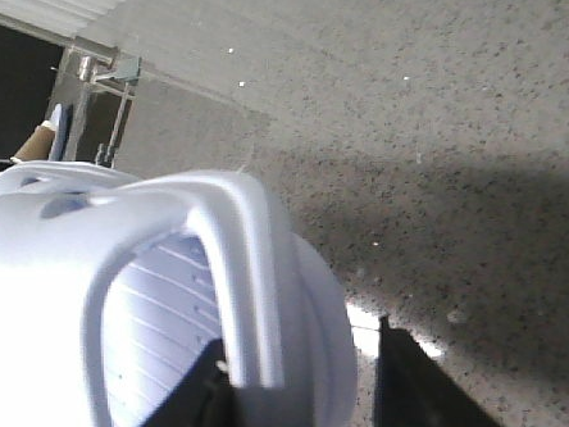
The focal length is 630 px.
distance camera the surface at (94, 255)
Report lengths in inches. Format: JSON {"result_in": 5.3}
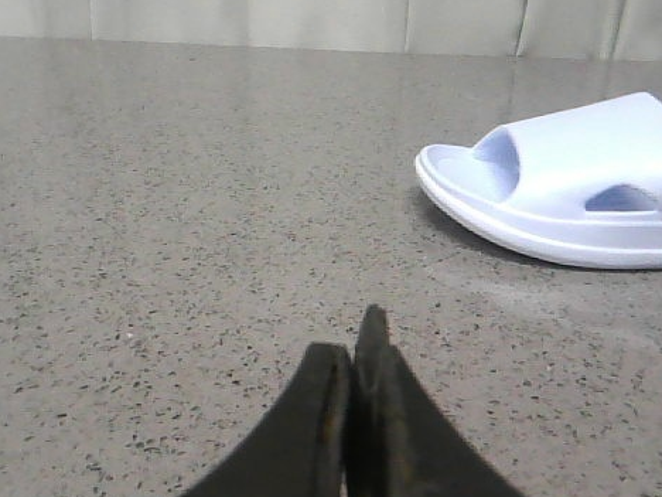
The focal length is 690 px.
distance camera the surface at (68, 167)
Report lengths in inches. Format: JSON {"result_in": 16.2}
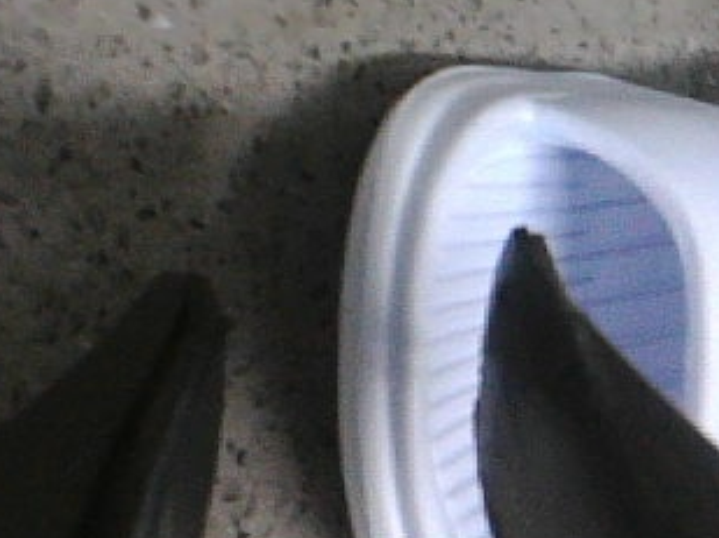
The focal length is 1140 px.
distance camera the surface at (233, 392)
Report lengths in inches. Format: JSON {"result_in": 6.3}
